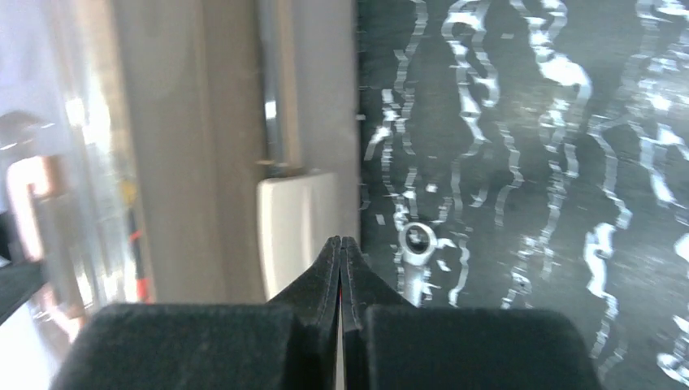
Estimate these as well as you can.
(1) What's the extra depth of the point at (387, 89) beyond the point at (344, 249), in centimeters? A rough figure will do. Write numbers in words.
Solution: seventeen centimetres
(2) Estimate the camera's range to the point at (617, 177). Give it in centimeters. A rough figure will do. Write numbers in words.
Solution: twenty-two centimetres
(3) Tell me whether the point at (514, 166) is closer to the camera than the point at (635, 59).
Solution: no
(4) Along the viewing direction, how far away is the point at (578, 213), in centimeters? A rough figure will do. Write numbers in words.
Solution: twenty-four centimetres
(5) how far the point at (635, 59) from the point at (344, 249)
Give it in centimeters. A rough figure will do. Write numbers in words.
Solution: twenty-two centimetres
